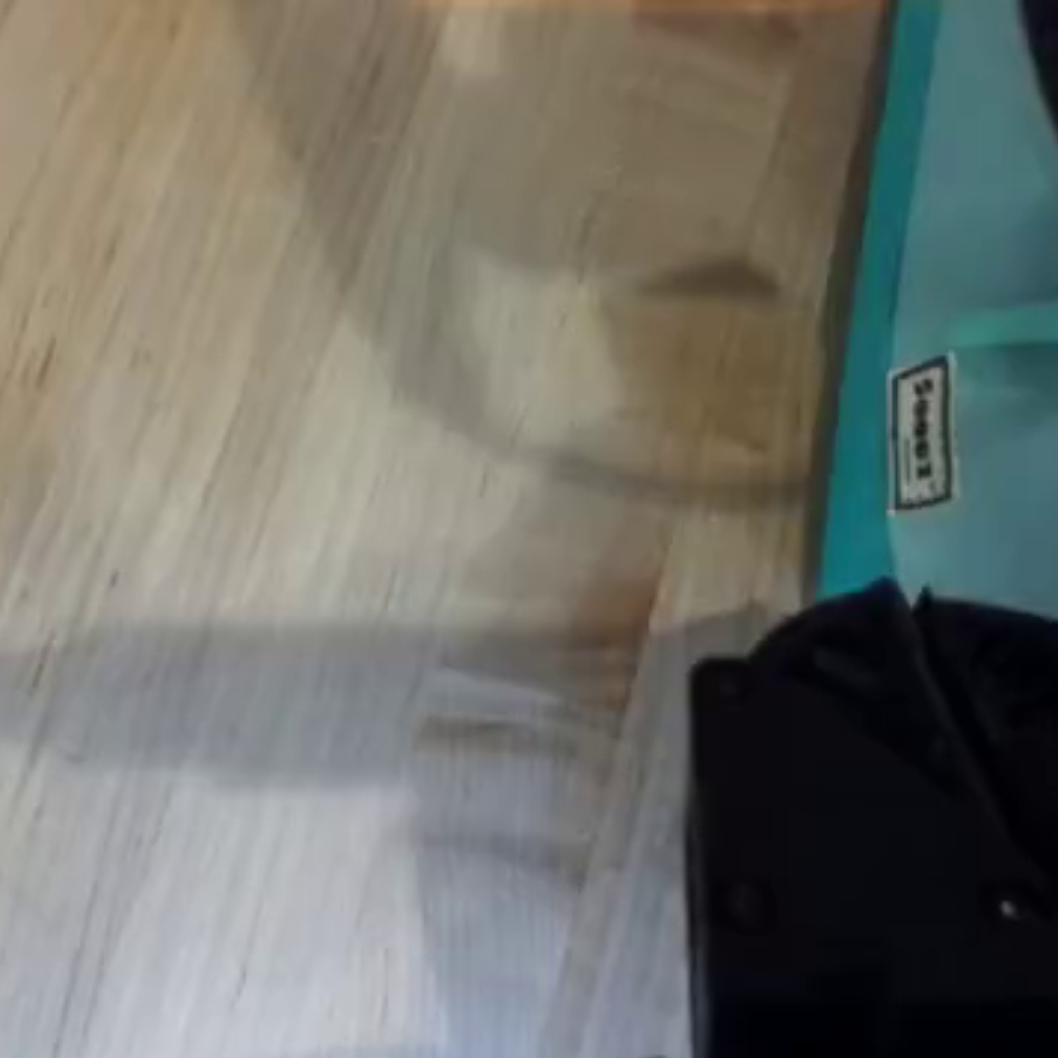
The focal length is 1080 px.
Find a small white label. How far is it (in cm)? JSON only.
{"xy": [920, 383], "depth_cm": 24.1}
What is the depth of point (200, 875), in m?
0.227
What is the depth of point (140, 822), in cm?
22.6
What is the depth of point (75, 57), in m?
0.252
